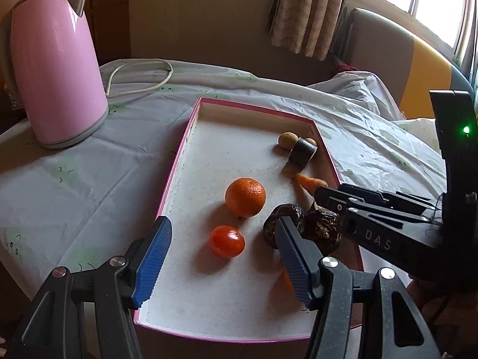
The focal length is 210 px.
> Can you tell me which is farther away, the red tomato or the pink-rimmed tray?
I'd go with the pink-rimmed tray.
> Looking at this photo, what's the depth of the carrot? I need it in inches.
The carrot sits about 9.0 inches away.
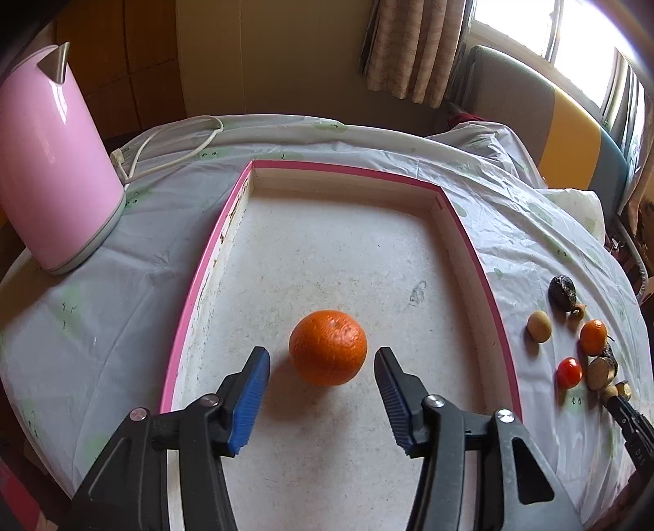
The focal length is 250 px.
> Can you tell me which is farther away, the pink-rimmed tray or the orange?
I'd go with the pink-rimmed tray.
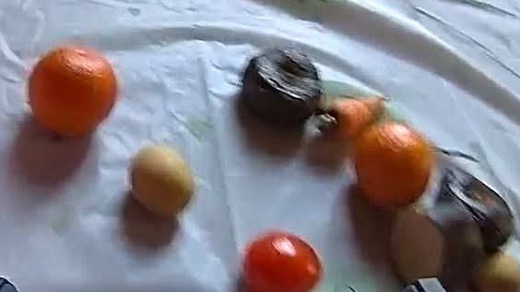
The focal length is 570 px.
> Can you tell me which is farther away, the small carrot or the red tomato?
I'd go with the small carrot.
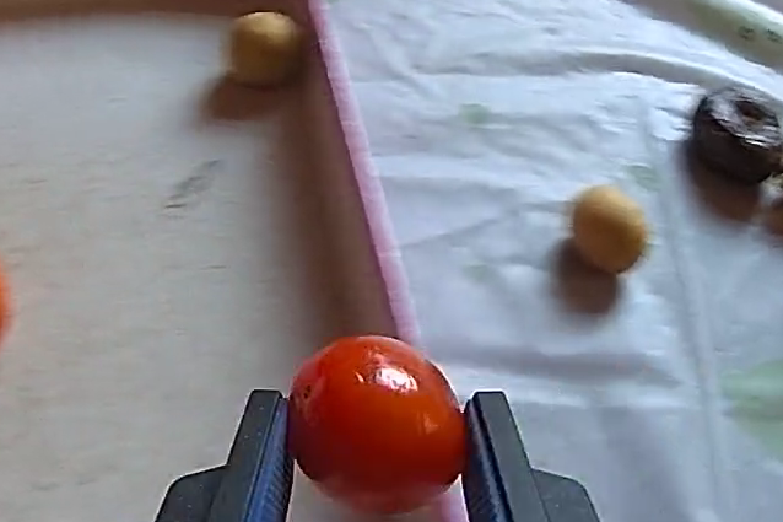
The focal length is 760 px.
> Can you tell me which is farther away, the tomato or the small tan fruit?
I'd go with the small tan fruit.
